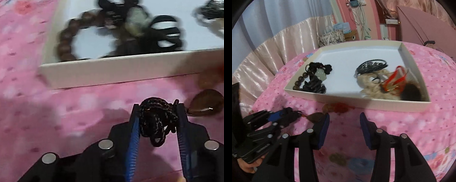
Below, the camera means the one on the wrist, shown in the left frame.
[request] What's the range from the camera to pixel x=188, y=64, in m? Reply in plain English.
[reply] Along the camera's viewing axis, pixel x=188, y=64 is 0.154 m out.
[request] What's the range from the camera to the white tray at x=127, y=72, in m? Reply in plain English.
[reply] Along the camera's viewing axis, the white tray at x=127, y=72 is 0.158 m out.
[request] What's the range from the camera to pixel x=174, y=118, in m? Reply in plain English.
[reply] Along the camera's viewing axis, pixel x=174, y=118 is 0.106 m out.
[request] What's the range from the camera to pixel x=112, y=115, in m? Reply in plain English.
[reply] Along the camera's viewing axis, pixel x=112, y=115 is 0.152 m out.
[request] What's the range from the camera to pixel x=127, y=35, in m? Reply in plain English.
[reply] Along the camera's viewing axis, pixel x=127, y=35 is 0.171 m out.
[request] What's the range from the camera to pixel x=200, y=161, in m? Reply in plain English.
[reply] Along the camera's viewing axis, pixel x=200, y=161 is 0.068 m out.
